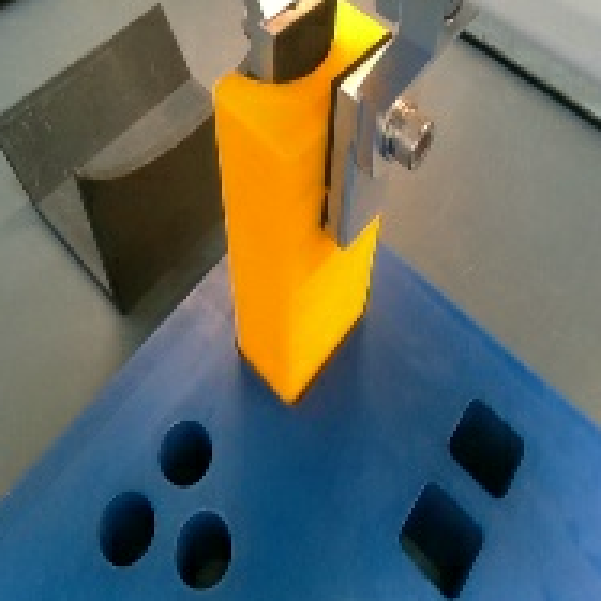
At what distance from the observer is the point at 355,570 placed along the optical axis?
6.43 inches

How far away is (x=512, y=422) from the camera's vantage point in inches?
7.48

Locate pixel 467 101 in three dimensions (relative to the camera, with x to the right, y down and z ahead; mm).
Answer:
(116, -104, 348)

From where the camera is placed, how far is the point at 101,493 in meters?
0.170

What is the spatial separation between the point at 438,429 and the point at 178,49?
0.802 ft

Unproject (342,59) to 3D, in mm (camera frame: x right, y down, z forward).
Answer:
(11, -48, 133)

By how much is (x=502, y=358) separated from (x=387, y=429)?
0.054m

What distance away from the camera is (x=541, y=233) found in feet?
0.983

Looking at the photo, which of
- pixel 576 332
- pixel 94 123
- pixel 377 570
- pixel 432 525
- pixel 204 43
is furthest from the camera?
pixel 204 43

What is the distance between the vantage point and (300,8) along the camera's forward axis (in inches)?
4.87

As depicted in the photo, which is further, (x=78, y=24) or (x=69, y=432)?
(x=78, y=24)

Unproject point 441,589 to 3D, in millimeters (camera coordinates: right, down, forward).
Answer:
(56, 85, 200)

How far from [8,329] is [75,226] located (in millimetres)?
54

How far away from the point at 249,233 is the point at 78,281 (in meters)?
0.157

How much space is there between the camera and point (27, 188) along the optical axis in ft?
0.903

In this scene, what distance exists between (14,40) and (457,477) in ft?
1.191

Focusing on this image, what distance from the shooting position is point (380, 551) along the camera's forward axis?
167 mm

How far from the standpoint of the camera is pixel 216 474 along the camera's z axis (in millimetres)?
177

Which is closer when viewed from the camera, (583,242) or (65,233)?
(65,233)

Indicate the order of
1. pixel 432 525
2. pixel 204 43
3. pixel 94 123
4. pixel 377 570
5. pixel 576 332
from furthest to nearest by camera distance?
pixel 204 43, pixel 94 123, pixel 576 332, pixel 432 525, pixel 377 570

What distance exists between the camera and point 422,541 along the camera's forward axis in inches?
7.88

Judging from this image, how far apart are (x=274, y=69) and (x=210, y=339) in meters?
0.098

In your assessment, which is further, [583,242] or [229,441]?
[583,242]
